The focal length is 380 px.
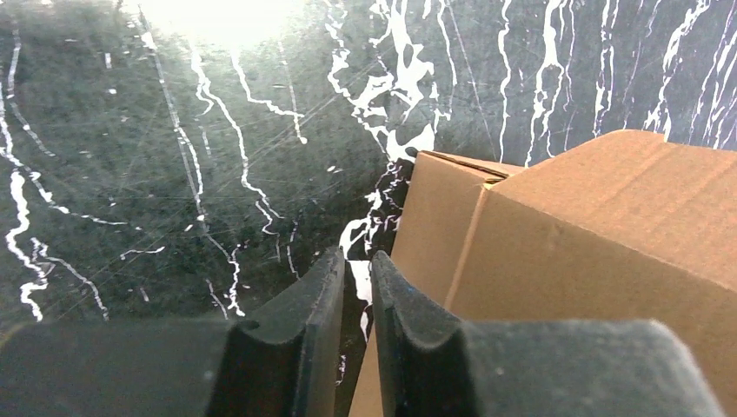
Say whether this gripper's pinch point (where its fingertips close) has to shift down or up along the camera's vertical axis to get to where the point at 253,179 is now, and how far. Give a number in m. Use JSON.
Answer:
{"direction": "up", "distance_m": 0.030}

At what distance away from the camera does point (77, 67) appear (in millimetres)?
103

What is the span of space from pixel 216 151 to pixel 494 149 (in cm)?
14.7

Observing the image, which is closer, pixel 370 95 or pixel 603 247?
pixel 603 247

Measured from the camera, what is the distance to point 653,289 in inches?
3.53

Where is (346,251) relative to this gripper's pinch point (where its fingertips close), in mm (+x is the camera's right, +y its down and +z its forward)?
(-5, 1, 28)

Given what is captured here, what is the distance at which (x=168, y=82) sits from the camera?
0.116 meters

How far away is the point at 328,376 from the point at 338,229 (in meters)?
0.080

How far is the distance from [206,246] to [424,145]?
0.351 feet

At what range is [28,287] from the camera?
115 millimetres

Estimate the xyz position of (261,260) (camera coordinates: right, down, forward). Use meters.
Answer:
(-0.041, 0.020, 0.155)

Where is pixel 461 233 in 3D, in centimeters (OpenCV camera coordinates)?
(3.8, 0.8, 14.5)

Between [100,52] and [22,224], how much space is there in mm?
55

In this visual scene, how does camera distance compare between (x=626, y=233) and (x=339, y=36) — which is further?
(x=339, y=36)

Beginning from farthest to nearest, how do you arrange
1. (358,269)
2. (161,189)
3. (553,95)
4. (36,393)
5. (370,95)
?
1. (553,95)
2. (358,269)
3. (370,95)
4. (161,189)
5. (36,393)

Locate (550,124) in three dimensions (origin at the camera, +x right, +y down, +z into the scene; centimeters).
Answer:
(11.6, -5.4, 23.0)

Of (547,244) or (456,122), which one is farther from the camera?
(456,122)

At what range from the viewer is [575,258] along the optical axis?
105 millimetres

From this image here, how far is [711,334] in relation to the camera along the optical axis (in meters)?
0.081

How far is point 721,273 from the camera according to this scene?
0.267ft

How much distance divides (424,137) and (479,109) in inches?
1.46

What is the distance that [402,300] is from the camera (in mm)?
92

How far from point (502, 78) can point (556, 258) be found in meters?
0.119

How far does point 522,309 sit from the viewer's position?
0.391 ft

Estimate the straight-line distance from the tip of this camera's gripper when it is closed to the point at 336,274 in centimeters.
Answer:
2.9

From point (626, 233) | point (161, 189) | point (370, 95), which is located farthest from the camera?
point (370, 95)

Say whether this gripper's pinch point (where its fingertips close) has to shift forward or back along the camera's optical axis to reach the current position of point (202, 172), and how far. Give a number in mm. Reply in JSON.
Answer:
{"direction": "back", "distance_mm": 18}
